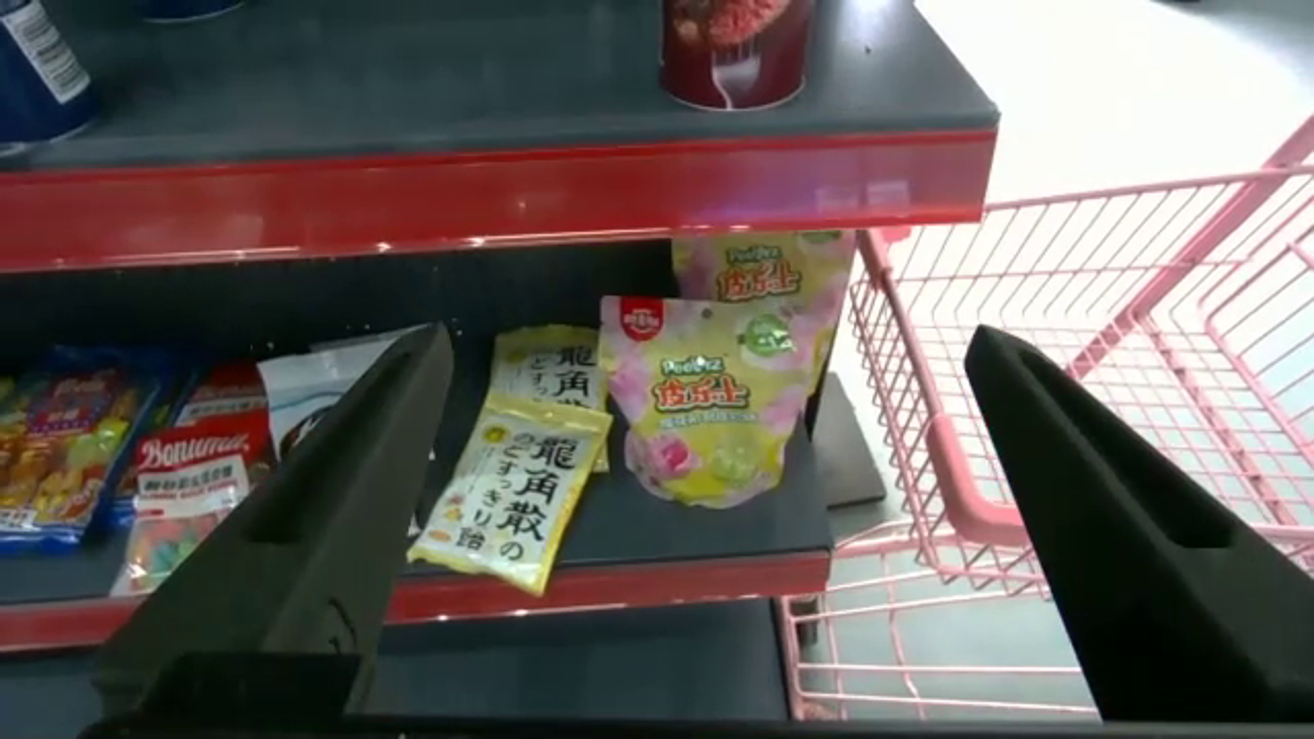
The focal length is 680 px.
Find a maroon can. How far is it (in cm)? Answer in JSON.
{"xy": [731, 40], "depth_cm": 27.0}
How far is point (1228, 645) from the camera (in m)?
0.065
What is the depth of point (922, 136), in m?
0.286
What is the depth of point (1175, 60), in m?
2.451
